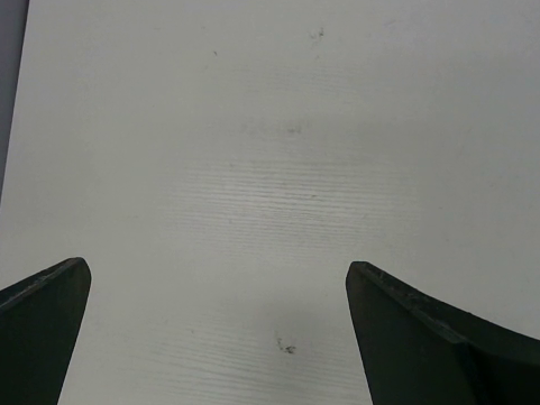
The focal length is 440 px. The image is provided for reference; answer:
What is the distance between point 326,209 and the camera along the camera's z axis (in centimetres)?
37.6

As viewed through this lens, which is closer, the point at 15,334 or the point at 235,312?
the point at 15,334

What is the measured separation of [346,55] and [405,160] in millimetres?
106

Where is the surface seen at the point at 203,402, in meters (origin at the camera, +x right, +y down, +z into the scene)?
(-0.056, 0.170, 0.362)

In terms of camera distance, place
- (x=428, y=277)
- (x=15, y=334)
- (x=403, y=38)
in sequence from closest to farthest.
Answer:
(x=15, y=334), (x=428, y=277), (x=403, y=38)

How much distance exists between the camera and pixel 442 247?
36.6 cm

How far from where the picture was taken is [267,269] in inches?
14.68

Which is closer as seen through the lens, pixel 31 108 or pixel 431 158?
pixel 431 158

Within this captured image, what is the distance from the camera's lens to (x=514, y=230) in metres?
0.364

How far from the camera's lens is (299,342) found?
363 millimetres

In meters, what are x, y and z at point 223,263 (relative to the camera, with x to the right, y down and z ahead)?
(-0.040, 0.052, 0.376)

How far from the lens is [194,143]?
392 mm

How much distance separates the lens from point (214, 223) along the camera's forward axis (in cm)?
38.1

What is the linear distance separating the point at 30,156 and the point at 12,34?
0.474 feet

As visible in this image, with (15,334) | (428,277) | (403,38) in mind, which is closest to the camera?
(15,334)

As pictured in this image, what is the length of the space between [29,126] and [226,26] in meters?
0.210

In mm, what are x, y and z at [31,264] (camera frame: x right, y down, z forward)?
(-221, 57, 388)

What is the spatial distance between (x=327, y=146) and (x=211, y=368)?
0.702ft

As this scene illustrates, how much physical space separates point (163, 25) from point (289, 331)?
30.0cm

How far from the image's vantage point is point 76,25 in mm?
416

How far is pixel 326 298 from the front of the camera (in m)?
0.367

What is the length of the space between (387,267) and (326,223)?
0.061 metres
